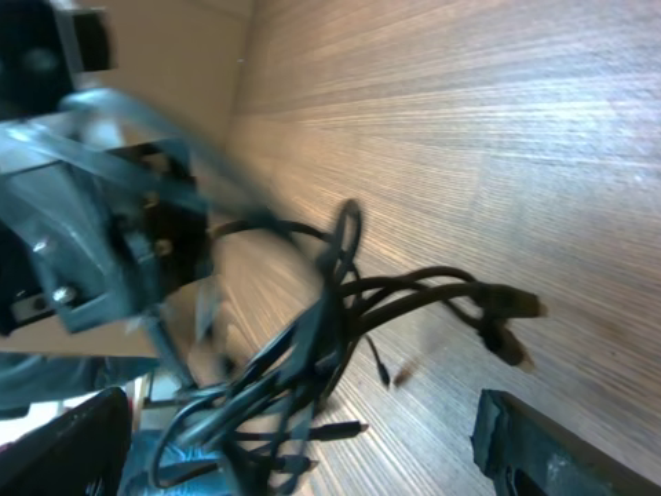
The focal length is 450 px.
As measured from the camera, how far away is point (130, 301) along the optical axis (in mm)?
128

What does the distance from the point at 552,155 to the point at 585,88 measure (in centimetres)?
3.7

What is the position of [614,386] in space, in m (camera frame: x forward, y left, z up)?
(0.220, -0.137, -0.067)

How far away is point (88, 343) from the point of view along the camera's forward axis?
83.5 cm

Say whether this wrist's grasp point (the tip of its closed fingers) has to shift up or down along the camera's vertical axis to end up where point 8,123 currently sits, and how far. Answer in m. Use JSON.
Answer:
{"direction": "up", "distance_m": 0.081}

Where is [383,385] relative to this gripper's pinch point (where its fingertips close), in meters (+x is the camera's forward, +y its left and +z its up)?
(0.274, -0.048, -0.078)

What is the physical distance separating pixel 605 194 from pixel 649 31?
0.265ft

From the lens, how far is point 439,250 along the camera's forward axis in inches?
12.98

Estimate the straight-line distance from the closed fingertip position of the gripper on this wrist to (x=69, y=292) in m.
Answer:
0.119

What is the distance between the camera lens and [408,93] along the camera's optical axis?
379 mm

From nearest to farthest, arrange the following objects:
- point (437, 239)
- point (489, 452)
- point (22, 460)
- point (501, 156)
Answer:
point (22, 460) → point (489, 452) → point (501, 156) → point (437, 239)

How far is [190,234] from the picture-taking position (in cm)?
21.1

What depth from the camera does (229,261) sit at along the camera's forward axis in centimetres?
75.1

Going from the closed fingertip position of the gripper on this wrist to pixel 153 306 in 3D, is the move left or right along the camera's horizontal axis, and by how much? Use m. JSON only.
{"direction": "left", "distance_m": 0.051}

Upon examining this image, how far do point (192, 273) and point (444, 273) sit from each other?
18.4 centimetres

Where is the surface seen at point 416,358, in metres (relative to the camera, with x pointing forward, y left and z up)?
(0.338, -0.064, -0.083)

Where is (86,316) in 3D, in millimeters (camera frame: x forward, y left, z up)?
(162, 91, -26)

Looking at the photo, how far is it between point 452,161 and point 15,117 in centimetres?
26.5

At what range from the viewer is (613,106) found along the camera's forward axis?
233 mm

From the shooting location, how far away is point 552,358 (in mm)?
248

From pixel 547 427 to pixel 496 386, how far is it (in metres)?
0.219

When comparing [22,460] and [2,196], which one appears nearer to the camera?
[22,460]

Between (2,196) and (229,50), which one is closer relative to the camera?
(2,196)

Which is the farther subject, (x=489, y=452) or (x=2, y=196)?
(x=2, y=196)

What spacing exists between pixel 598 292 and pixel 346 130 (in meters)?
0.294

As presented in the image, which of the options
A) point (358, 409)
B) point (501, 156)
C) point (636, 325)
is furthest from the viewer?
point (358, 409)

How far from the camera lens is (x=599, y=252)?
23.2 cm
